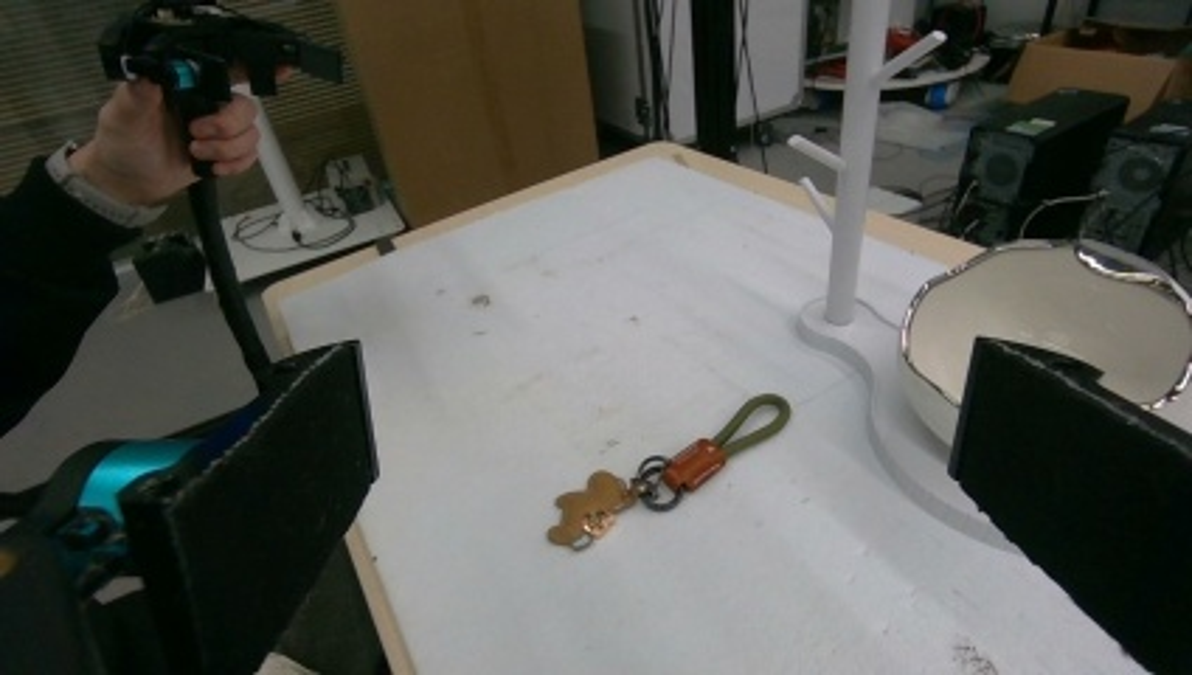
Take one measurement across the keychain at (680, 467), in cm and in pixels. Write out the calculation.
Real span ≈ 16.9 cm
Edge pixels: (549, 530), (788, 417)
Apparent span = √((788 − 549)² + (530 − 417)²) = 264 px
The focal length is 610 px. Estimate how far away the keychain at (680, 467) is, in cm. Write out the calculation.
Depth = focal length × real span / apparent span = 610 × 16.9 / 264 = 39.0 cm
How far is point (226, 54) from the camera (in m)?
0.426
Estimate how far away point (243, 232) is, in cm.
239.0
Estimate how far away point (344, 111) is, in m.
2.345
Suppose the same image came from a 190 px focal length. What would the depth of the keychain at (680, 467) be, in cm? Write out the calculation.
Depth = focal length × real span / apparent span = 190 × 16.9 / 264 = 12.2 cm
